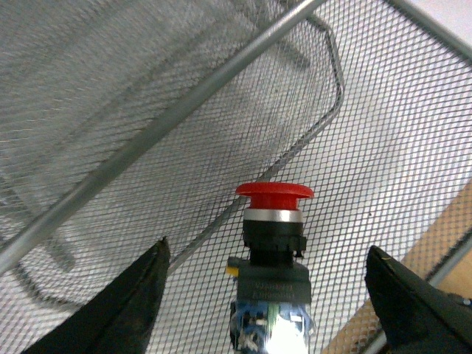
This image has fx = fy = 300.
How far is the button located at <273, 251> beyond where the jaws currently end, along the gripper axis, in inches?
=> Roughly 0.6 in.
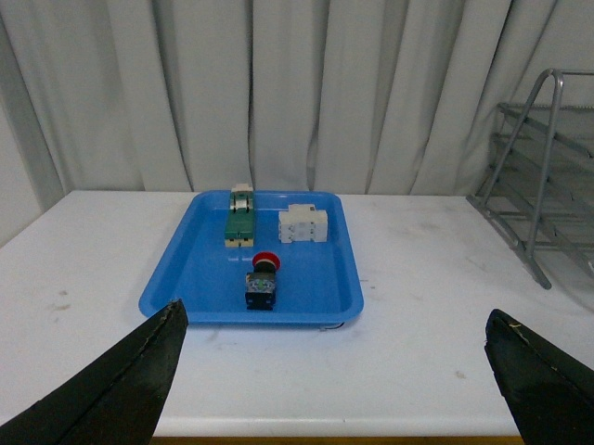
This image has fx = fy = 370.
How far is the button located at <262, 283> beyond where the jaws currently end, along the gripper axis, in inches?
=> Roughly 11.3 in.
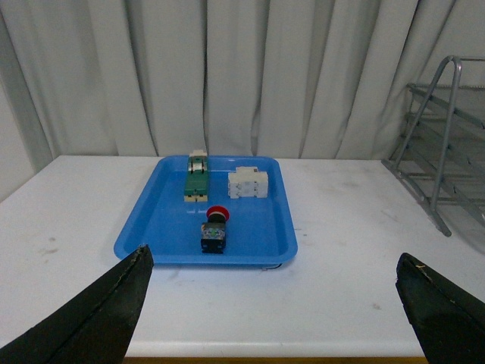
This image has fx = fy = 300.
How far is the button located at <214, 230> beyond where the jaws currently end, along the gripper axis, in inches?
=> Roughly 11.6 in.
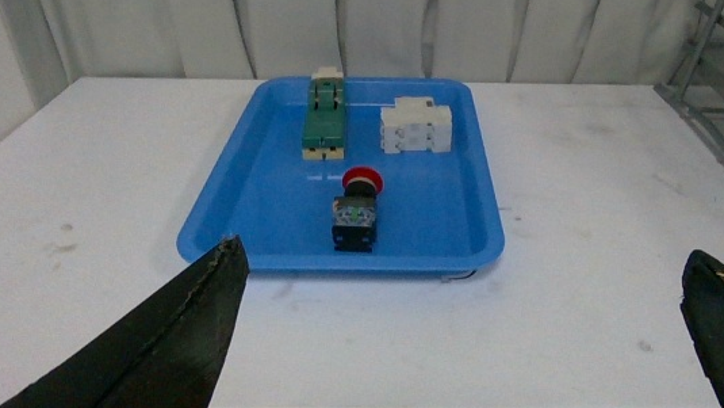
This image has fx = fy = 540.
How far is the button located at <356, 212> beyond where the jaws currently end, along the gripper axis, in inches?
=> Roughly 11.5 in.
